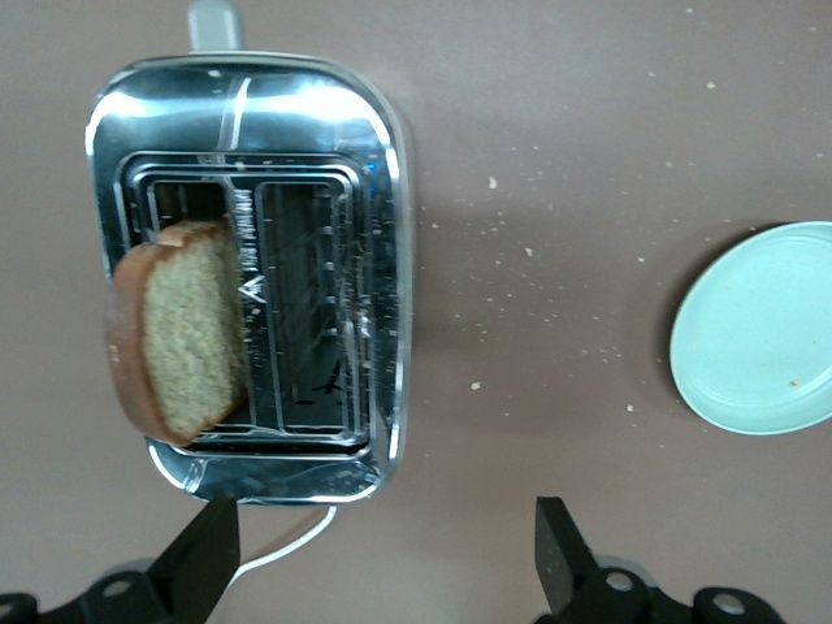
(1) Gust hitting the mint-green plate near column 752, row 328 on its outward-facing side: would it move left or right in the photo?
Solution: left
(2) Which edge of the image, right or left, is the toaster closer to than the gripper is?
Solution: left
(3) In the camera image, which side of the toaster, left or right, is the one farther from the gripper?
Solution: left
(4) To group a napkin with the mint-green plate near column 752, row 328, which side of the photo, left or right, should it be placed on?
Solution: right
